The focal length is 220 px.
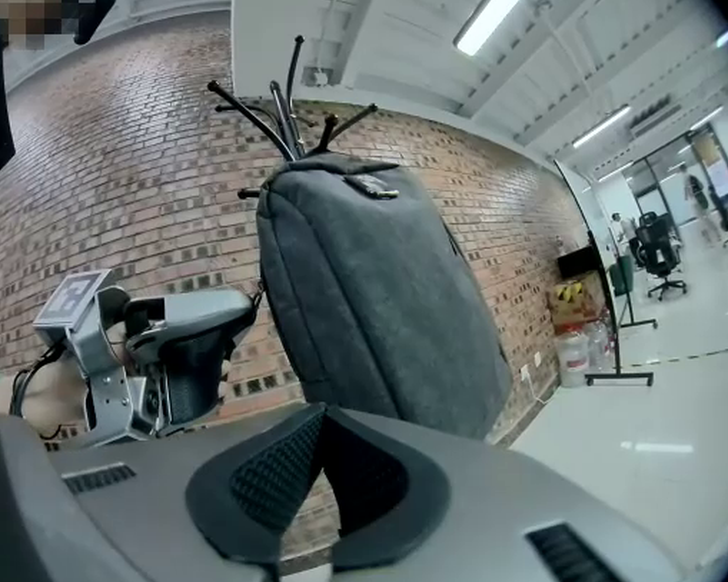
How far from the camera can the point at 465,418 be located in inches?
7.09

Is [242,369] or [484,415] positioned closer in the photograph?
[484,415]

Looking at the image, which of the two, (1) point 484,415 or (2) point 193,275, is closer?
(1) point 484,415

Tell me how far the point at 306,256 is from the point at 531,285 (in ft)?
6.839

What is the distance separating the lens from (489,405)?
0.209 metres

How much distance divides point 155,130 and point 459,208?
1879 mm

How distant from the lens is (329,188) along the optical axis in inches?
8.35

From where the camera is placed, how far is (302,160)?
9.51 inches

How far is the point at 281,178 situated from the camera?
8.34 inches

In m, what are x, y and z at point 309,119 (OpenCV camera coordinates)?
(-0.282, -1.005, 1.052)

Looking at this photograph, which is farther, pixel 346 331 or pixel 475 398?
pixel 475 398

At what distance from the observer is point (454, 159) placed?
155.1 centimetres

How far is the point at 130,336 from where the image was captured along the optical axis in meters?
0.099

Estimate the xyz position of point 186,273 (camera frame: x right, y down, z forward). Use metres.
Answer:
(-0.654, -0.071, 0.645)

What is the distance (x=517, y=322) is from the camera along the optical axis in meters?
1.443

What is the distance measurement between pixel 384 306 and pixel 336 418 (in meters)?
0.101

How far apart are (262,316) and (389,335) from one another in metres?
0.691

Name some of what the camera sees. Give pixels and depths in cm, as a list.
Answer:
- bag (374, 295): 17.5 cm
